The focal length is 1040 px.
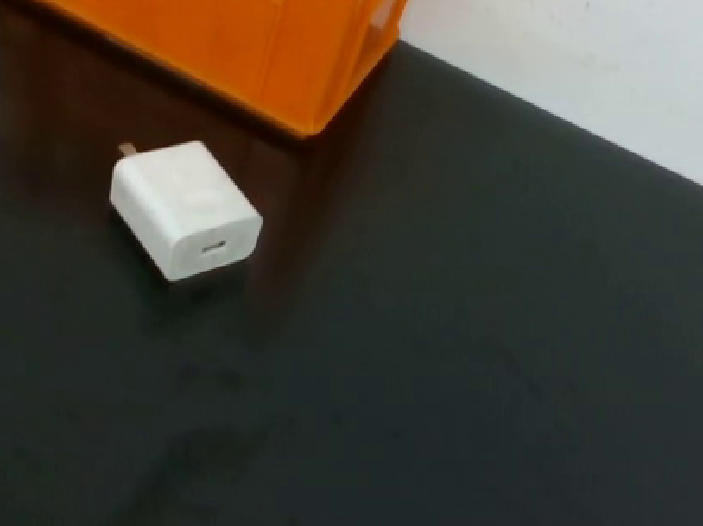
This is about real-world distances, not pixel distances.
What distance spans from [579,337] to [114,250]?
23.0 cm

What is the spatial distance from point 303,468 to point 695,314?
0.26 metres

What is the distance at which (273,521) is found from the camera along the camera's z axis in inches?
15.73

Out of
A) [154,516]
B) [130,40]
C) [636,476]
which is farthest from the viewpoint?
[130,40]

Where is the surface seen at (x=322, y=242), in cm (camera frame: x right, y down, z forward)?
(-1.4, -1.0, 51.3)

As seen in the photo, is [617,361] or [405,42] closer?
[617,361]

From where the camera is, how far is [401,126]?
59.7 centimetres

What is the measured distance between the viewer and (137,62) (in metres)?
0.56

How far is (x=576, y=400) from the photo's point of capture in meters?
0.49

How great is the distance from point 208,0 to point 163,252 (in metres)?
0.14

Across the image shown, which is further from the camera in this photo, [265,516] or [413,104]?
[413,104]

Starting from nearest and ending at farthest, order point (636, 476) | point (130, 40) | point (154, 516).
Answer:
point (154, 516)
point (636, 476)
point (130, 40)

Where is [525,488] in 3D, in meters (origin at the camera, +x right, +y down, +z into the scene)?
(0.075, 0.097, 0.447)

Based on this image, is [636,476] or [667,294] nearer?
[636,476]

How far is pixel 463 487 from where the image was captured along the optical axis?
1.435 feet

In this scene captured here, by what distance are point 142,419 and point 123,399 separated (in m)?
0.01

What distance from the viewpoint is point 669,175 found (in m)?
0.65

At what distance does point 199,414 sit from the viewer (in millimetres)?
423

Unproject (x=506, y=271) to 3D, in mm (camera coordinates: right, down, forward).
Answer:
(80, 4, 539)

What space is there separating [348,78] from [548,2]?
14.2 centimetres

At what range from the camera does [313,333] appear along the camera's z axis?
1.543ft

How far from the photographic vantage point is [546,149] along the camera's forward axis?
24.63 inches

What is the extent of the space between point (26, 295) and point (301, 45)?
18.5 centimetres
